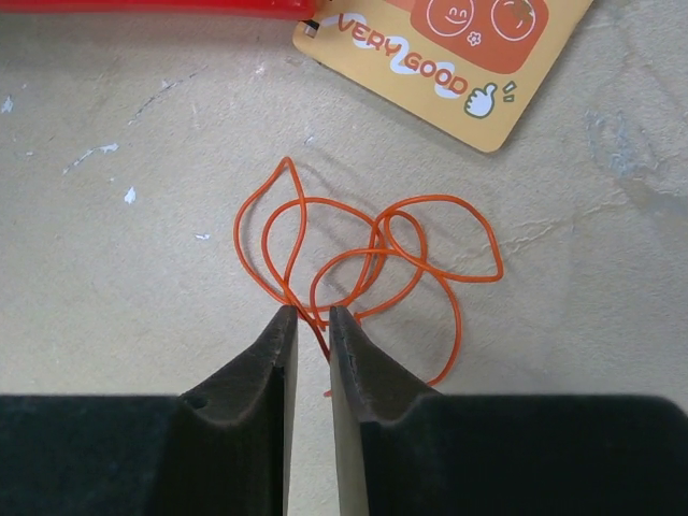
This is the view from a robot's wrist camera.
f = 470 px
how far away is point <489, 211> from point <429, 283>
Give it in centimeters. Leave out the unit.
3.3

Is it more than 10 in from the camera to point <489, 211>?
no

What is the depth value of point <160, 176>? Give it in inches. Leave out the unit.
7.4

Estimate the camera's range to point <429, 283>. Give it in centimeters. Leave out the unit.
17.6

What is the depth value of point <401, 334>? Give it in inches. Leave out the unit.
7.1

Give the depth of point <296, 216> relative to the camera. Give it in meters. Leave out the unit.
0.181

